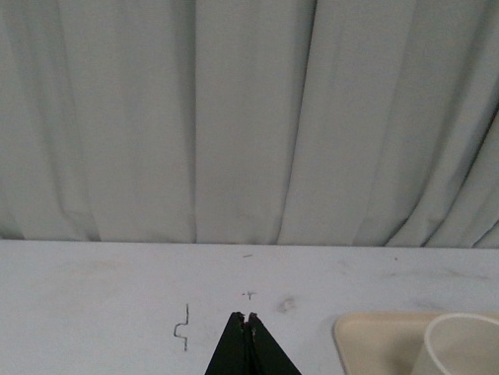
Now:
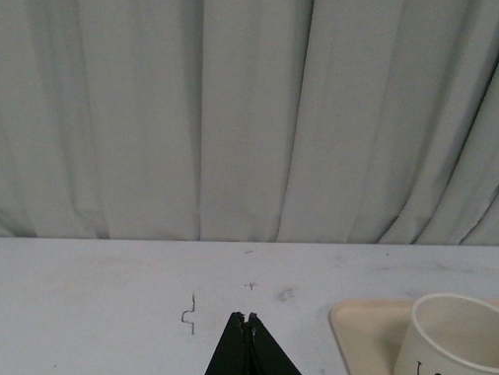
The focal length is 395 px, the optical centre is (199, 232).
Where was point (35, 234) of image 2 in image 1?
[23, 236]
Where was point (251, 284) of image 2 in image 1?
[250, 293]
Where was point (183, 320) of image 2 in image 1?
[176, 334]
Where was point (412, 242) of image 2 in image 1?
[423, 244]
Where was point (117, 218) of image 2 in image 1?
[108, 220]
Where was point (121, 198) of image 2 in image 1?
[111, 200]
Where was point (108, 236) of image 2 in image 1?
[99, 238]
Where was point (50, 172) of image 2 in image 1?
[34, 172]
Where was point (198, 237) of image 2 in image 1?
[194, 239]
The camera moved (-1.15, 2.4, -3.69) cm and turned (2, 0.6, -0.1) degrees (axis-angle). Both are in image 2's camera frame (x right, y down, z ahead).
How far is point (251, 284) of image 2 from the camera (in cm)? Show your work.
Match in image 1: (250, 293)
Lens distortion: small
With the camera's turn undone = (250, 293) rotated by (-2, -0.6, 0.1) degrees = (246, 307)
Shift in y = 307 - 284 = 23 px
Pixels from centre = 307 - 232 = 75 px
Depth = (focal length * move down - pixels from centre * move ahead) / shift = (395 * 2.4 - 75 * (-3.69)) / 23 = (948 - (-276.75)) / 23 = 1224.75 / 23 = 53.2 cm
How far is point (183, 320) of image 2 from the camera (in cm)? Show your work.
Match in image 1: (176, 334)
Lens distortion: small
With the camera's turn undone = (176, 334) rotated by (-2, -0.6, 0.1) degrees = (171, 349)
Shift in y = 349 - 320 = 29 px
Pixels from centre = 349 - 232 = 117 px
Depth = (focal length * move down - pixels from centre * move ahead) / shift = (395 * 2.4 - 117 * (-3.69)) / 29 = (948 - (-431.73)) / 29 = 1379.73 / 29 = 47.6 cm
